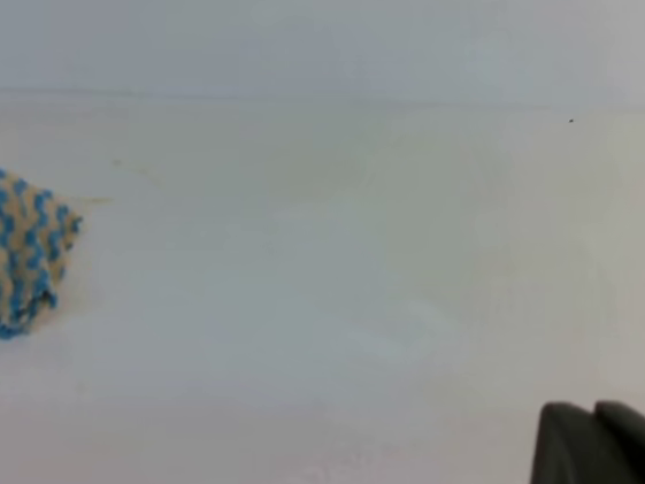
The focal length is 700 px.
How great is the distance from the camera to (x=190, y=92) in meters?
0.582

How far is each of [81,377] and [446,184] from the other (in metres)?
0.292

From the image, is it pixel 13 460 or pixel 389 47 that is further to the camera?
pixel 389 47

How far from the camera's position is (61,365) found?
336 millimetres

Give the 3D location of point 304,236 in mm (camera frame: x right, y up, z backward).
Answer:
(-12, 4, -441)

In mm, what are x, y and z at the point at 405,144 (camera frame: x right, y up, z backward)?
(64, 76, -550)

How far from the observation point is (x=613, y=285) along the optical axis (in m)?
0.437

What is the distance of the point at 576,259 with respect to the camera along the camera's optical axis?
1.490 feet

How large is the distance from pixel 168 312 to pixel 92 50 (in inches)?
11.47

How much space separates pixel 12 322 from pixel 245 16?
1.037 feet

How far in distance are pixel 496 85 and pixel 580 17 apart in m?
0.079

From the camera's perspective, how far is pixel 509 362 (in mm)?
374

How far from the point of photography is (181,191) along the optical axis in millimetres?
466

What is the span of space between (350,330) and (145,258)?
5.04 inches

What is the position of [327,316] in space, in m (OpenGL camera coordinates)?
(0.003, -0.041, -0.385)

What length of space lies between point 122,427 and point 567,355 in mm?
235

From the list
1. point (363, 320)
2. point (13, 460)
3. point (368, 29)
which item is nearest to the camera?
point (13, 460)

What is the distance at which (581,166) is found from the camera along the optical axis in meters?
0.549

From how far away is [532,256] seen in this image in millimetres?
452

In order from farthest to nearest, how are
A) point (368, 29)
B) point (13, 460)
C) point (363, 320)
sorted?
point (368, 29) → point (363, 320) → point (13, 460)

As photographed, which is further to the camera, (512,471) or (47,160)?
(47,160)

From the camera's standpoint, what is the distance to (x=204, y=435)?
1.030ft
